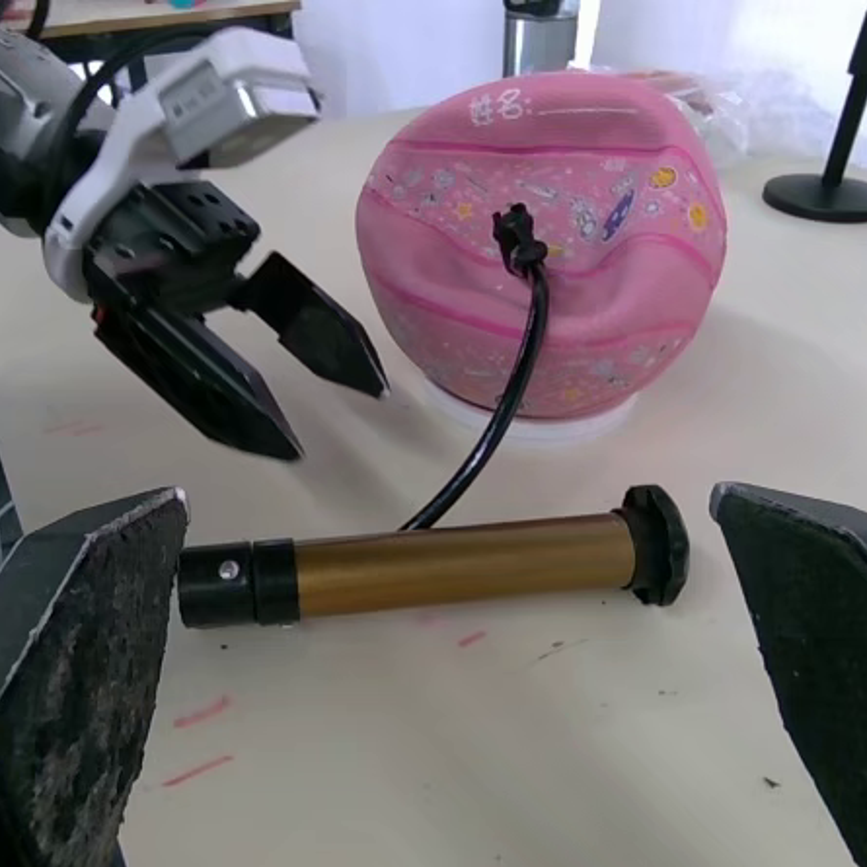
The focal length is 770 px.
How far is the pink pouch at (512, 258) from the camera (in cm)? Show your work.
Actual size ≈ 15.1 cm
Edges: (377, 304), (717, 190)
Apparent size = √((717 - 377)² + (304 - 190)²) = 359 px
Depth = focal length × actual size / apparent size = 770 × 15.1 / 359 = 32.4 cm
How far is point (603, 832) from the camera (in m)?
0.22
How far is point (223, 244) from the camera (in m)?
0.26
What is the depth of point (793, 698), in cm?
8.4
